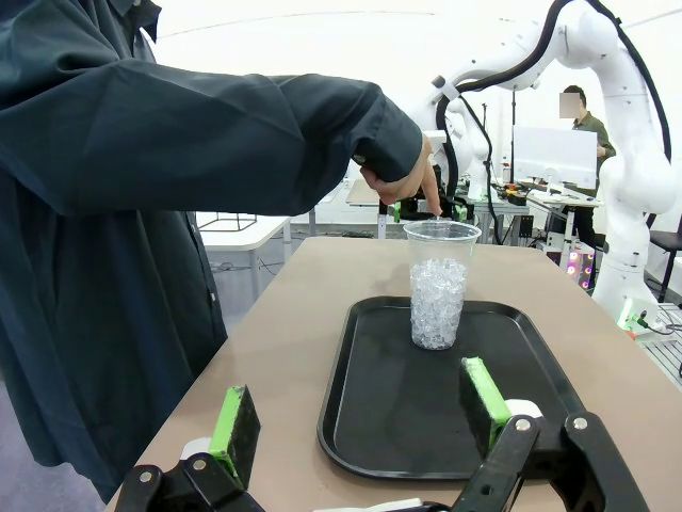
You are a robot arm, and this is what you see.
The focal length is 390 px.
How far from the camera would you say the spot at pixel <585, 329> is?
~50.0 centimeters.

How far from the camera would you say the spot at pixel <399, 29> is?
~328.6 centimeters.

How far from the camera would you say the spot at pixel <195, 120> is?
~26.4 centimeters.

How far from the camera would you say the spot at pixel <207, 342> is?
~49.2 centimeters.

How far from the camera would you say the spot at pixel <632, 257> is?
~66.5 centimeters.

How far from the camera would you say the spot at pixel <253, 54> is?
~345.0 centimeters.

